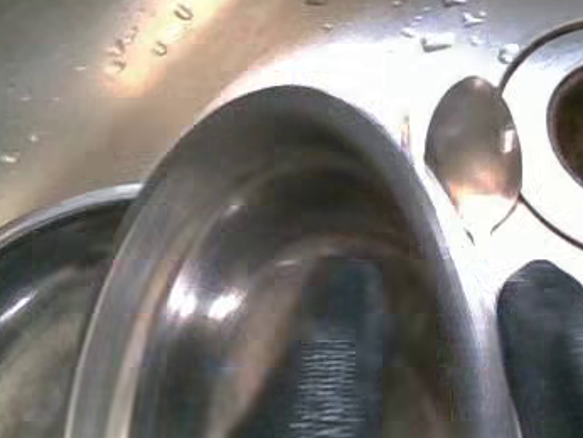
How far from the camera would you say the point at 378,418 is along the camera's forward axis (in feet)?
0.23

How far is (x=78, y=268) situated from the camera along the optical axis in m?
0.21

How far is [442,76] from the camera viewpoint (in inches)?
10.59

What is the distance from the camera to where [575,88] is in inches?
10.28

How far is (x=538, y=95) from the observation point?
26.0cm

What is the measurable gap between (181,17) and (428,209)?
20.9cm

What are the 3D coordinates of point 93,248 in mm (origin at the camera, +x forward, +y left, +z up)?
(206, 56, -8)

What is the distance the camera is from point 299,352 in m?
0.08

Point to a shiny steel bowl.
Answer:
(263, 384)

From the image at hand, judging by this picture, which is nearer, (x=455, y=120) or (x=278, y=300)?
(x=278, y=300)

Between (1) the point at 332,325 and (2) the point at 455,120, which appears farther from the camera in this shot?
(2) the point at 455,120

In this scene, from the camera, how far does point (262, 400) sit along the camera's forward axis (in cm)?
7.2

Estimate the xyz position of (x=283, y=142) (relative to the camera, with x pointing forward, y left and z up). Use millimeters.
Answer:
(150, 1, 17)

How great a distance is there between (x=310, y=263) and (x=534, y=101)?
0.14m

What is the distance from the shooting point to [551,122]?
0.26 meters

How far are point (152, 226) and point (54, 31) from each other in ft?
0.38

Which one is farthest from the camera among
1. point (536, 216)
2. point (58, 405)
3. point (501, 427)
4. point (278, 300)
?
point (536, 216)

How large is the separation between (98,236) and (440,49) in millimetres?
154
